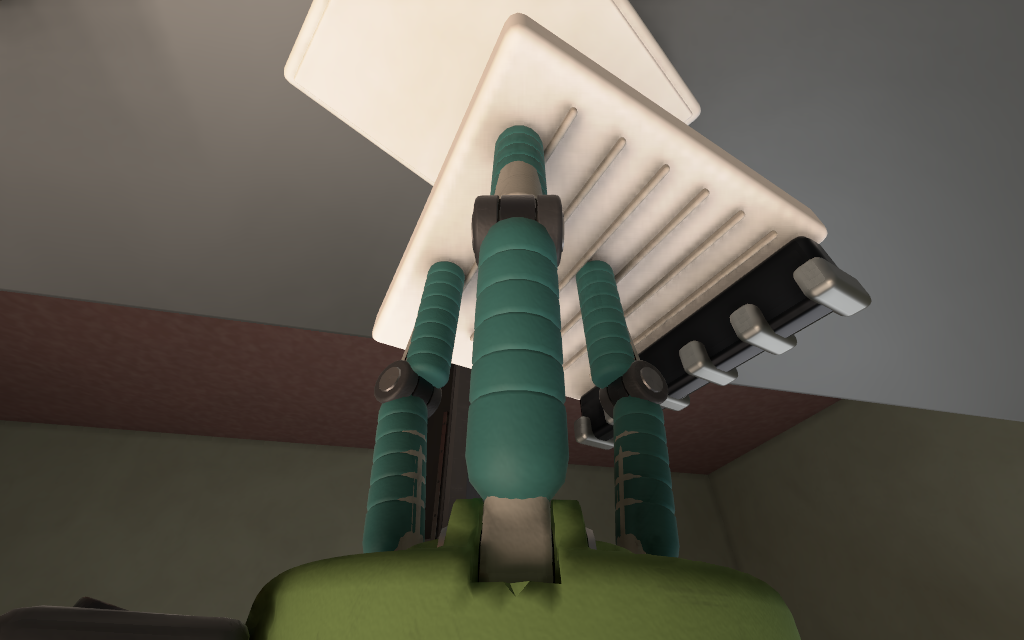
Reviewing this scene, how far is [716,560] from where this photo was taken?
2633 mm

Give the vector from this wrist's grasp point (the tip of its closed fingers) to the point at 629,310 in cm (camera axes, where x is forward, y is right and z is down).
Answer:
(3.3, 4.6, 1.6)

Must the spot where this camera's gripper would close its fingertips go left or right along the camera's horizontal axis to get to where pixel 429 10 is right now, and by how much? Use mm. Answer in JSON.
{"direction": "left", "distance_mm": 40}

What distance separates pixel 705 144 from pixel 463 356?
0.431 feet

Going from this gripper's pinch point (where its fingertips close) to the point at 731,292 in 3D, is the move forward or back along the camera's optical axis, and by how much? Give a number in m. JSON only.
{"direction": "forward", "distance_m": 0.023}

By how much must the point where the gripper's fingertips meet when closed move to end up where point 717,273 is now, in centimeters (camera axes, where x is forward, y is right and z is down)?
(1.9, 7.5, 0.2)

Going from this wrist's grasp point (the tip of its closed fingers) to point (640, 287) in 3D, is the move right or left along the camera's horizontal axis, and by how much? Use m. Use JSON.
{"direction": "right", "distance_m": 0.049}

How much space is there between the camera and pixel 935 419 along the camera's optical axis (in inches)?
68.52

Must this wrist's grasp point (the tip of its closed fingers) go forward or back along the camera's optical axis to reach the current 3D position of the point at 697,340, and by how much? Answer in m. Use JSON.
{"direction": "forward", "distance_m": 0.030}

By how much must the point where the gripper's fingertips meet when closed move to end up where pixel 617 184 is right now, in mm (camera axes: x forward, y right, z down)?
(-7, 30, -22)

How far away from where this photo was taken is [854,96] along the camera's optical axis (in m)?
0.270

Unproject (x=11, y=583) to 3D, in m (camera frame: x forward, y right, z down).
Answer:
(1.805, -2.271, 1.196)

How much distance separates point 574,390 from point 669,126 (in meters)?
0.142

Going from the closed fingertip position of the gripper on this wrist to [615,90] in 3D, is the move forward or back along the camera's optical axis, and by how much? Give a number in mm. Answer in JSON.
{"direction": "back", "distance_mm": 26}

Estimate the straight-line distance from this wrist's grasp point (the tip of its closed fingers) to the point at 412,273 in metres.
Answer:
0.046

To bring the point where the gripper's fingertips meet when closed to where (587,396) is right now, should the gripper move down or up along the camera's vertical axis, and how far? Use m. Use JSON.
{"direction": "down", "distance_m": 0.061}

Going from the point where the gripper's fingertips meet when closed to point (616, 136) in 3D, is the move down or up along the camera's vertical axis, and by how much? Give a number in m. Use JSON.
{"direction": "up", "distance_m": 0.032}

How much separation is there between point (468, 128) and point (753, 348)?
123mm

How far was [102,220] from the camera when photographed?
13.26 inches

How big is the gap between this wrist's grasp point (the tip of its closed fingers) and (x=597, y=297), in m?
0.029
